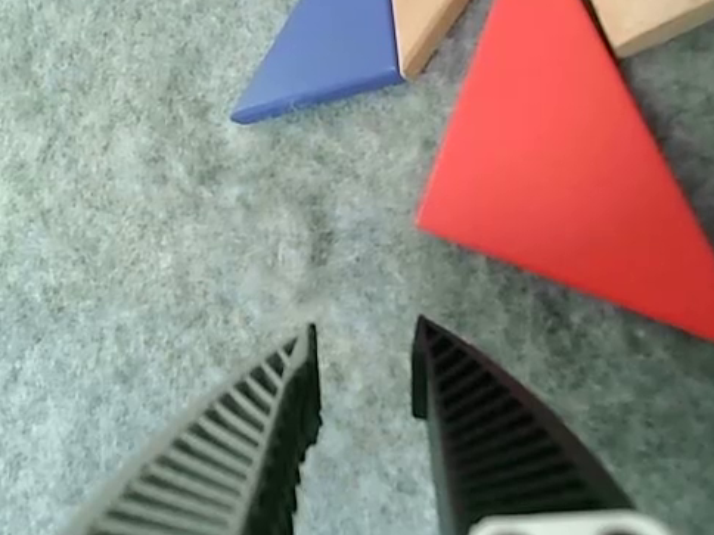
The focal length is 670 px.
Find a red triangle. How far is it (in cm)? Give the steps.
Location: (550, 180)
Opposite edges: (447, 238), (647, 132)
Size in the image = sqrt((647 - 447)^2 + (238 - 132)^2) = 226 px
True size: about 3.8 cm
Distance from the camera = focal length * true size / size in the image = 670 * 3.8 / 226 = 11.3 cm
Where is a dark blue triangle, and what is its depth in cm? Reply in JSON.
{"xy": [332, 52], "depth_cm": 13.5}
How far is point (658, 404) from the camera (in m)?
0.117
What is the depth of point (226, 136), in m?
0.151
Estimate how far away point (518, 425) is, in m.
0.091
